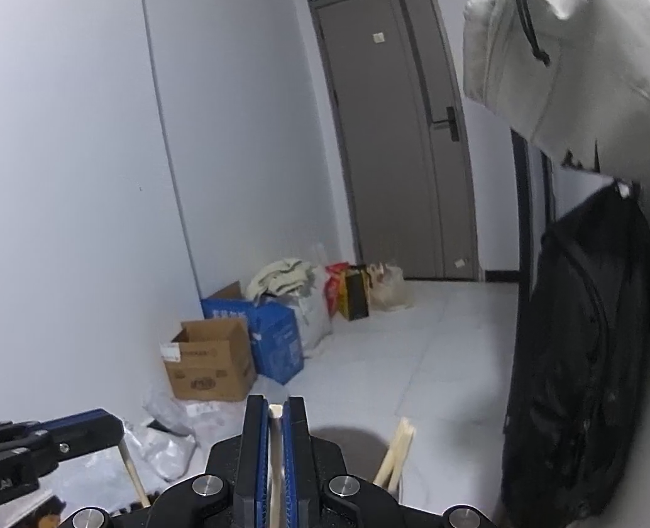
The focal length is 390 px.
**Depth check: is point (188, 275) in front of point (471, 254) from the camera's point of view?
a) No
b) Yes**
b

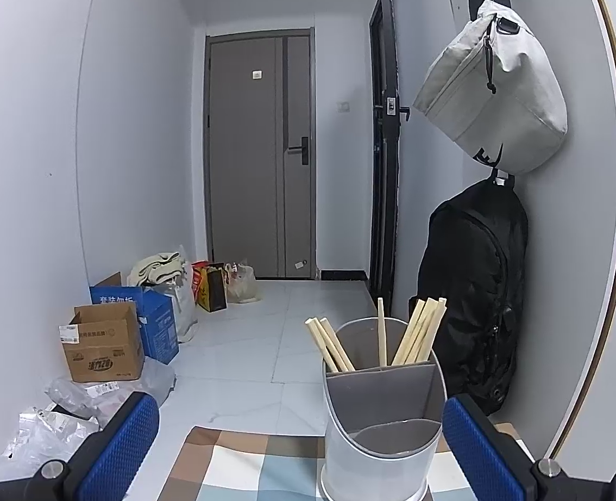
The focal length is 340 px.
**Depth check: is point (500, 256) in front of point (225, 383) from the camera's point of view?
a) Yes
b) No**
a

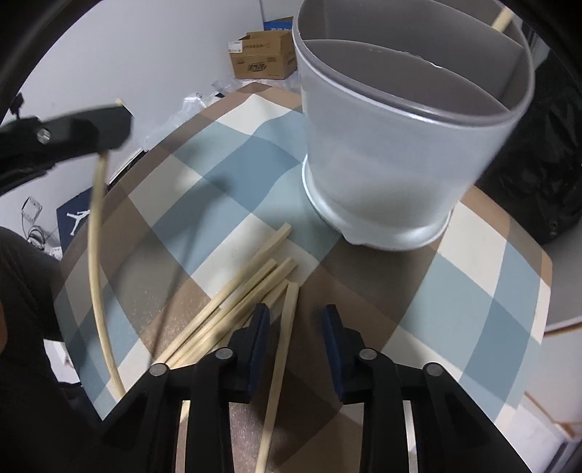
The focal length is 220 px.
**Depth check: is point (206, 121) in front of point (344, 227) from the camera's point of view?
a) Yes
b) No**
b

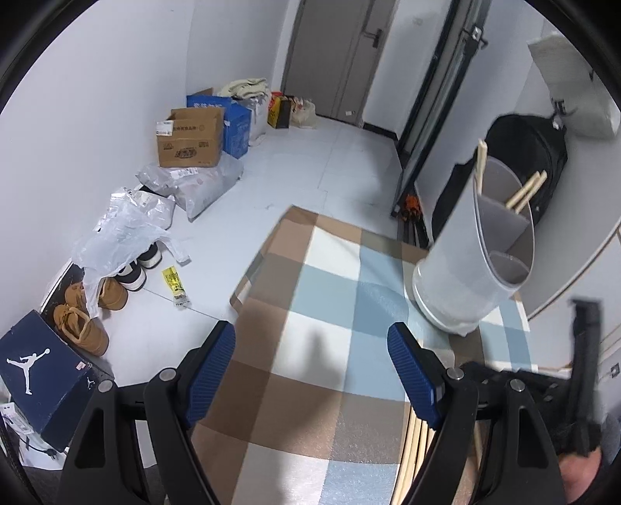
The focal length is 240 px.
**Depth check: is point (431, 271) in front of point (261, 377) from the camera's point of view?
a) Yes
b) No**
b

